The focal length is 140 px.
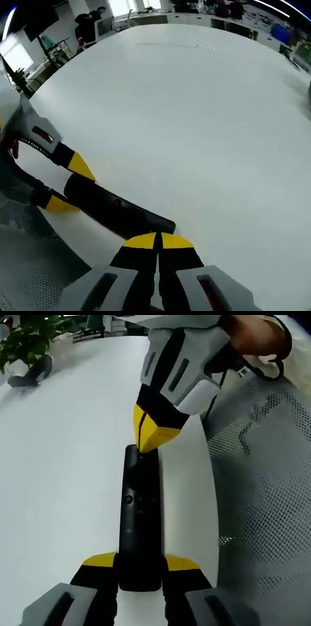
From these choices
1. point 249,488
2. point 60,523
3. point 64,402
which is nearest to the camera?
point 60,523

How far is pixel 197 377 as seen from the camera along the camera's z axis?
0.071m

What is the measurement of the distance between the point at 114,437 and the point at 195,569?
6.78 inches

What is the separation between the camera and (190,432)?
0.656ft

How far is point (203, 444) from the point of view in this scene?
0.631 ft

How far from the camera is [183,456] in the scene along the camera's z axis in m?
0.178

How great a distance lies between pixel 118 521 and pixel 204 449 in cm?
14.0

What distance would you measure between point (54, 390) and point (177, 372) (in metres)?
0.331

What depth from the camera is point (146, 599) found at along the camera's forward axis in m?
0.096

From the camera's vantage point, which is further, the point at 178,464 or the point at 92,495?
the point at 178,464

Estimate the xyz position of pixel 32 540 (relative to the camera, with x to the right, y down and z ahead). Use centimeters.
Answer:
(-13.7, 7.7, 10.4)

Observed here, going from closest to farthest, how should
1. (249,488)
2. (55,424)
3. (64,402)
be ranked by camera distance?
(249,488), (55,424), (64,402)

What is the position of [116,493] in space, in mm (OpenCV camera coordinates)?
(-41, 24, 147)

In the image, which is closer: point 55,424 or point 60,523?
point 60,523

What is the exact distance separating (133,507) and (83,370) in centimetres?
41.8

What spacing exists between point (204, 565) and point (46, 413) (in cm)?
34.2

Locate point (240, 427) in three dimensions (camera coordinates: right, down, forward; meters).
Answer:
(0.118, -0.061, 0.168)

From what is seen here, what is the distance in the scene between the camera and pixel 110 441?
180 mm

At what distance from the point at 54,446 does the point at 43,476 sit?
48 millimetres

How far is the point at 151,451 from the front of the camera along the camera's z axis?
0.535 feet

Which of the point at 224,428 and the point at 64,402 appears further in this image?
the point at 64,402

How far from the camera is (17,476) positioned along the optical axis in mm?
137

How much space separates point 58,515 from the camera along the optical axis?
125 mm
